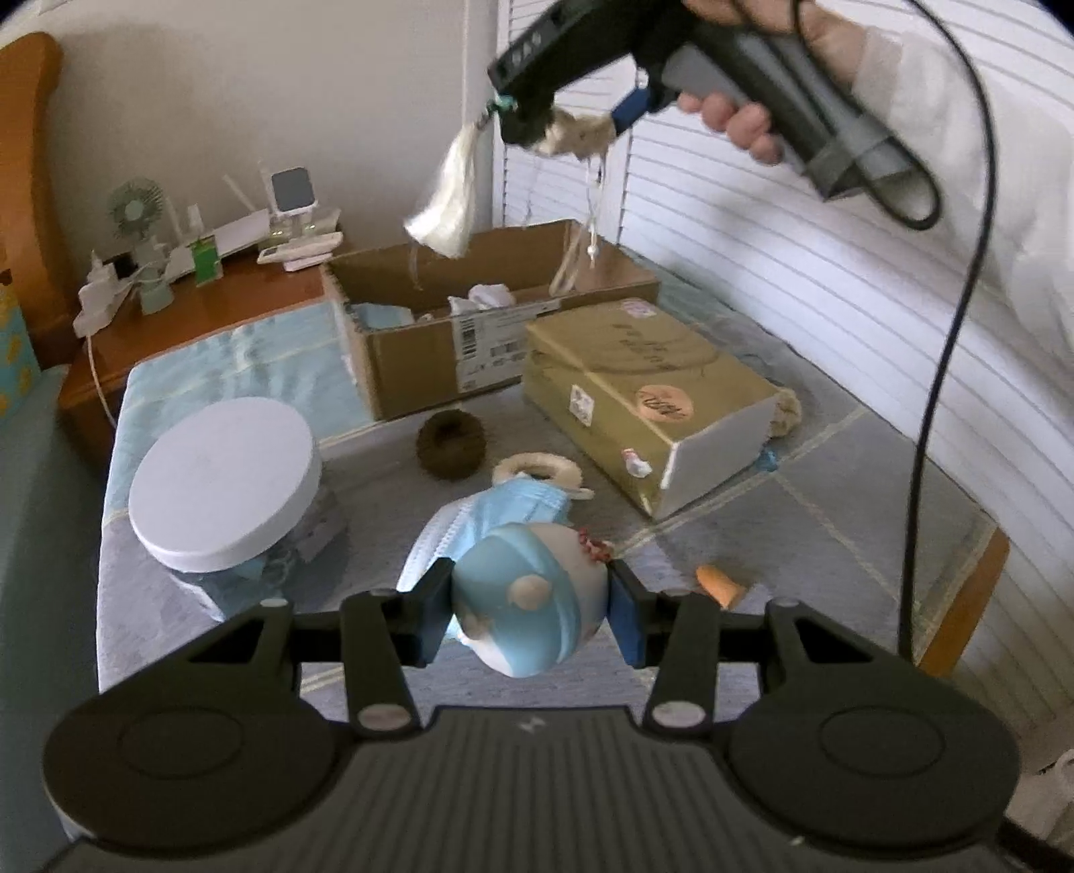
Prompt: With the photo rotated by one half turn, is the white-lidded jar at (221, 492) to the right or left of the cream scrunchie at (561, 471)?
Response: Right.

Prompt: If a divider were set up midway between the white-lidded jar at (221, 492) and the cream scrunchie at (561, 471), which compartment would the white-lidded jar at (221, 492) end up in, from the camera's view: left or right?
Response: Left.

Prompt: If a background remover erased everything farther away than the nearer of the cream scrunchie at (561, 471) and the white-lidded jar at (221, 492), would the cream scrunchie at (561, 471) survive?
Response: No.

